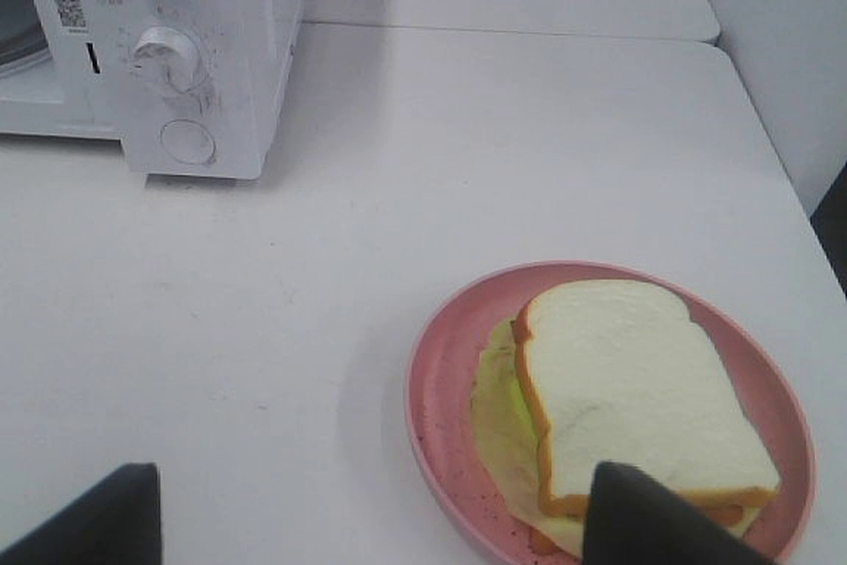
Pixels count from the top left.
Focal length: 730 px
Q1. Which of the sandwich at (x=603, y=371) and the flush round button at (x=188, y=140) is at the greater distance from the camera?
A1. The flush round button.

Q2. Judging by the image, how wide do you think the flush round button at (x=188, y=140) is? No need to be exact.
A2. About 0.04 meters.

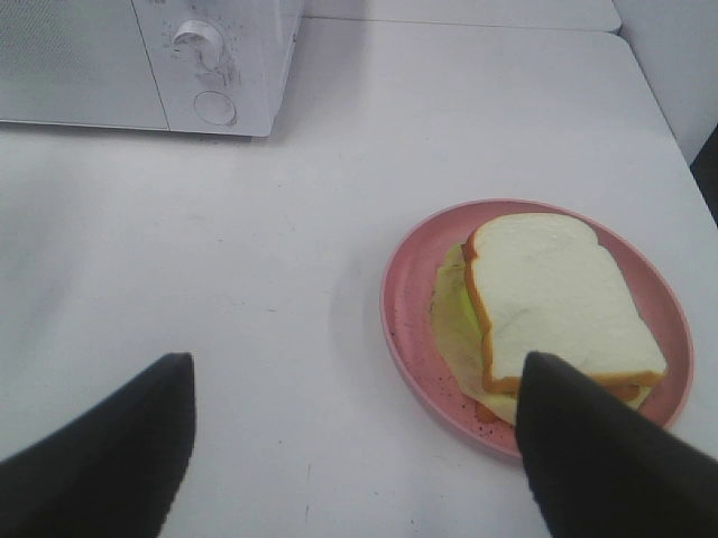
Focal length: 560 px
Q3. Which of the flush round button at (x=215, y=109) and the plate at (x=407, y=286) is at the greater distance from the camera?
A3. The flush round button.

